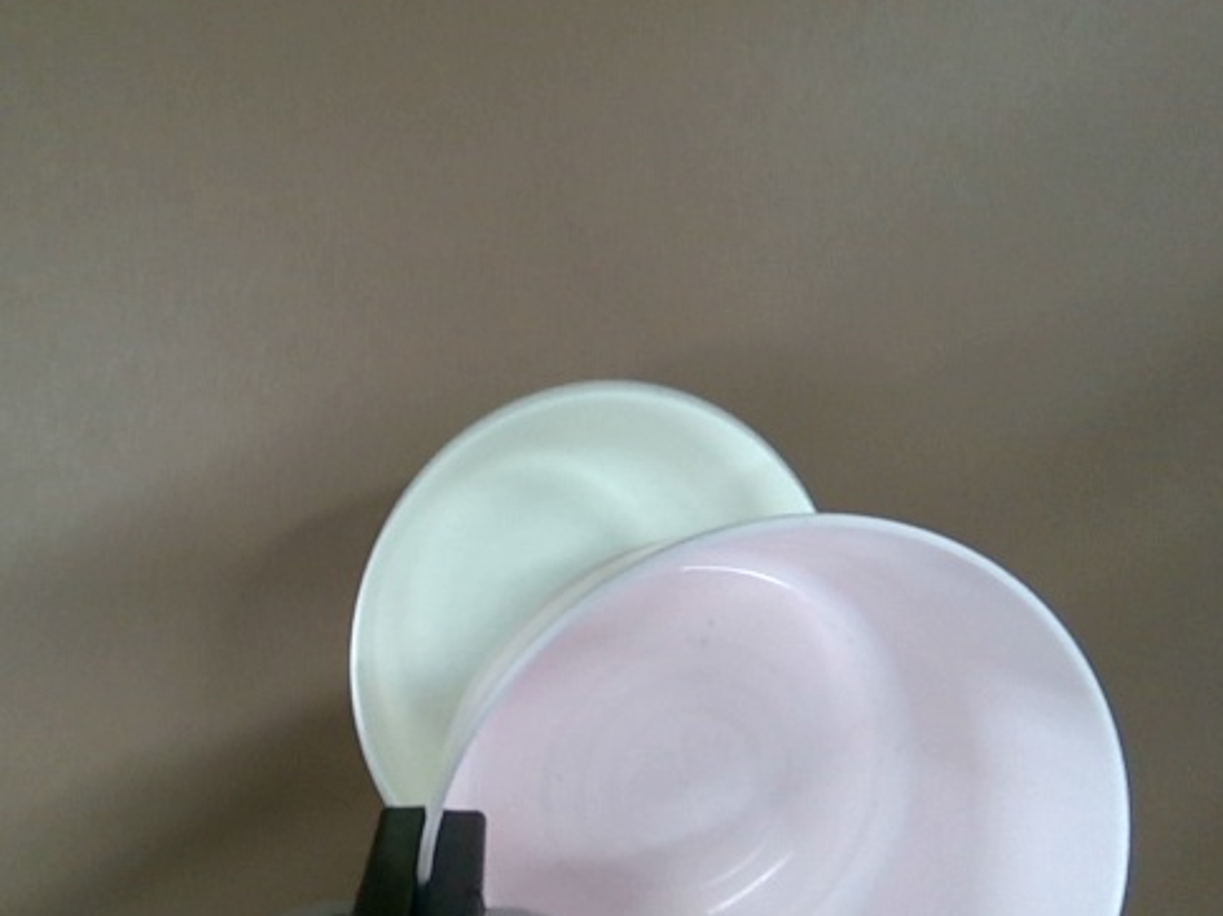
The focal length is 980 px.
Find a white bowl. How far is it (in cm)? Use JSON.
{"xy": [804, 753], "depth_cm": 19.5}
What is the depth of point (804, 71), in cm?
28.6
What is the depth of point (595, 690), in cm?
18.8
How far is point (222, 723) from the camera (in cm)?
24.6
